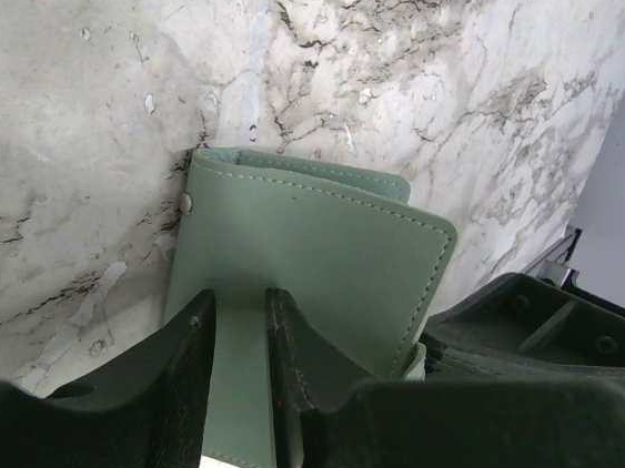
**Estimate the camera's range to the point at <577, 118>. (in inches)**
19 inches

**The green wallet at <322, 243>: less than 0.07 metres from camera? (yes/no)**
no

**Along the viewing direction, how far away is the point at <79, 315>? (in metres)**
0.13 metres

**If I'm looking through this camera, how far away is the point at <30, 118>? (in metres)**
0.10 metres

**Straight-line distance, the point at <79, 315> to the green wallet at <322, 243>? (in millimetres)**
73 millimetres

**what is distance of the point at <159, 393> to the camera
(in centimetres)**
7 centimetres

